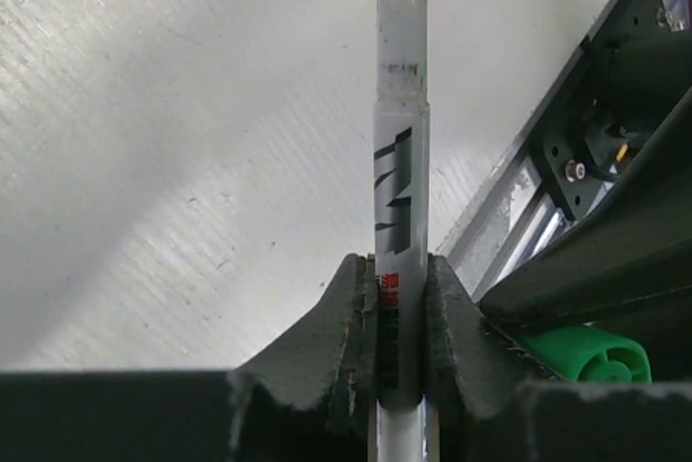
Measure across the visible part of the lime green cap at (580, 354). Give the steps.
True size ~ 1.5 cm
Endpoints: (532, 354), (645, 354)
Apparent size = 645 - 532 = 113 px
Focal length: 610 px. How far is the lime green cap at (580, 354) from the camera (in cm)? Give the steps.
Distance = focal length * true size / apparent size = 610 * 1.5 / 113 = 8.1 cm
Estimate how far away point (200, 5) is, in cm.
20.4
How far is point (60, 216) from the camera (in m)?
0.176
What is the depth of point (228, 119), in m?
0.213
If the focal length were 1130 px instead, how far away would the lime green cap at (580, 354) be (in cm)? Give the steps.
Distance = focal length * true size / apparent size = 1130 * 1.5 / 113 = 15.0 cm
